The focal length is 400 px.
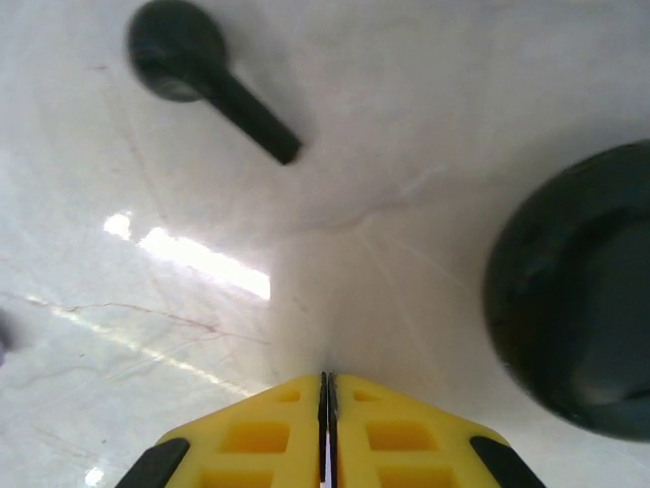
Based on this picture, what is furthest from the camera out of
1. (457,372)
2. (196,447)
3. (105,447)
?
(105,447)

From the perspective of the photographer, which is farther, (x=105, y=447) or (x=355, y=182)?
(x=105, y=447)

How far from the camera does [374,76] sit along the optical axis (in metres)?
0.067

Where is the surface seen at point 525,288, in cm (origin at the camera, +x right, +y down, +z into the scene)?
(3.1, 0.6, 6.0)

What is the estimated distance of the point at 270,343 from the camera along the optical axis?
0.092m

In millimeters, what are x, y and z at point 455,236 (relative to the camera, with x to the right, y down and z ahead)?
(25, -2, 75)

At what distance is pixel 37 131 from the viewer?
0.081 metres

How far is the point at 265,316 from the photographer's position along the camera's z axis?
0.293 feet

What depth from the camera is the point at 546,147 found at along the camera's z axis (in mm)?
67

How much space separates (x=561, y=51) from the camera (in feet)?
0.201

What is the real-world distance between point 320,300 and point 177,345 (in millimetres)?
39

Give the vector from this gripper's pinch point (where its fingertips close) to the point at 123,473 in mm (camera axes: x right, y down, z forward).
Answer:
(-62, 35, 28)

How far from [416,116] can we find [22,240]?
9.2 centimetres

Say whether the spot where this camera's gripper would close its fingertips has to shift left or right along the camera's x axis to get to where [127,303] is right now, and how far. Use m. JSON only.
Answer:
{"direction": "left", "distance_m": 0.048}

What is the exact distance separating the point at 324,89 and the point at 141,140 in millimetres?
38

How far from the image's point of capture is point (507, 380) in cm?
8.5

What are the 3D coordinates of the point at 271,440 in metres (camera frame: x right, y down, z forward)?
(-0.009, 0.035, 0.070)

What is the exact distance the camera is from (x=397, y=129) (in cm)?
7.0

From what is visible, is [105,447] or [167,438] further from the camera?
[105,447]

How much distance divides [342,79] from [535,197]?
0.120ft

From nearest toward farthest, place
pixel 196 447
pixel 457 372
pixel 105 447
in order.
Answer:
pixel 196 447 < pixel 457 372 < pixel 105 447

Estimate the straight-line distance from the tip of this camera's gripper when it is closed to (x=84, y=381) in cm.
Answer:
6.7

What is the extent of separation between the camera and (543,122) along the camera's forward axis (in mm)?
65

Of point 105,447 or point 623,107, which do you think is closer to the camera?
point 623,107

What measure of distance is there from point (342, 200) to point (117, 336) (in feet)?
0.221

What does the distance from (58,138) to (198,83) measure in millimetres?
40

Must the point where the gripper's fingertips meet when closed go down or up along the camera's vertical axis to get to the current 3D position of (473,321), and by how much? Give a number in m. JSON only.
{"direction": "up", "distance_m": 0.019}
